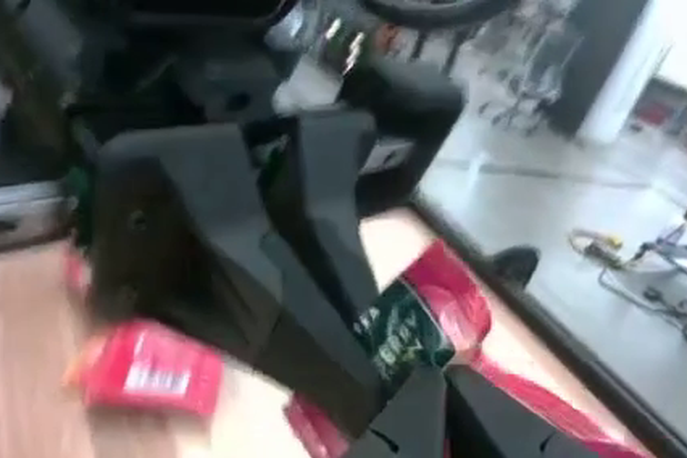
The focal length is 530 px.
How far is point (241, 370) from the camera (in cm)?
32.7
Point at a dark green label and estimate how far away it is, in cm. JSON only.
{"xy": [397, 329], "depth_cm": 11.6}
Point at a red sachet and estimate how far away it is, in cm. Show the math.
Pixel: (150, 370)
Edges: (79, 359), (222, 372)
Span in pixels = √((222 − 79)² + (372 − 359)²) = 144 px
True span ≈ 7.8 cm
Distance from the camera = focal length × true span / span in pixels = 530 × 7.8 / 144 = 28.7 cm
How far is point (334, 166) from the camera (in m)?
0.138
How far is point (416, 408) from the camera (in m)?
0.083
